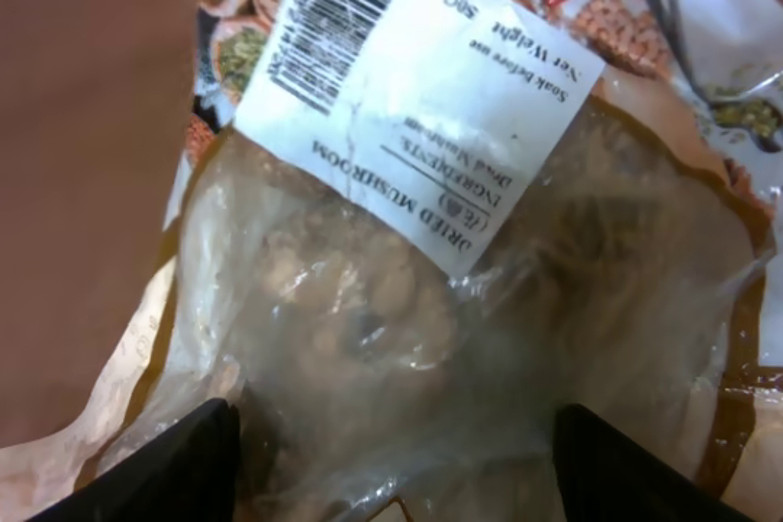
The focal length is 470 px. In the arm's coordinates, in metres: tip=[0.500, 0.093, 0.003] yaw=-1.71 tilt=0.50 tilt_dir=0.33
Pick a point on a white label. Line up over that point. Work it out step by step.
White label: pixel (427, 131)
Spot straight below the gripper: (406, 431)
Gap right in the picture ≈ 0.004 m
Gap up in the picture ≈ 0.060 m
Picture right, in the arm's axes = (cos(yaw), sin(yaw)) = (cos(-1.71), sin(-1.71)) = (-0.139, -0.990)
Picture up, in the arm's axes = (-sin(yaw), cos(yaw)) = (0.990, -0.139)
Move = gap right · picture right + gap up · picture up = 0.004 · (-0.139, -0.990) + 0.060 · (0.990, -0.139) = (0.059, -0.012) m
New position = tip + move = (0.500, 0.093) + (0.059, -0.012) = (0.559, 0.081) m
Distance to move = √(0.059² + (-0.012)²) = 0.060 m
Lined up before moving (within 0.02 m)? 0.060 ≥ 0.02, so no
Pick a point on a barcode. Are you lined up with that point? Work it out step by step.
Barcode: pixel (322, 41)
Spot straight below the gripper: (406, 431)
Gap right in the picture ≈ -0.018 m
Gap up in the picture ≈ 0.079 m
Picture right, in the arm's axes = (cos(yaw), sin(yaw)) = (cos(-1.71), sin(-1.71)) = (-0.139, -0.990)
Picture up, in the arm's axes = (-sin(yaw), cos(yaw)) = (0.990, -0.139)
Move = gap right · picture right + gap up · picture up = -0.018 · (-0.139, -0.990) + 0.079 · (0.990, -0.139) = (0.081, 0.007) m
New position = tip + move = (0.500, 0.093) + (0.081, 0.007) = (0.581, 0.100) m
Distance to move = √(0.081² + 0.007²) = 0.081 m
Lined up (within 0.02 m)? 0.081 ≥ 0.02, so no
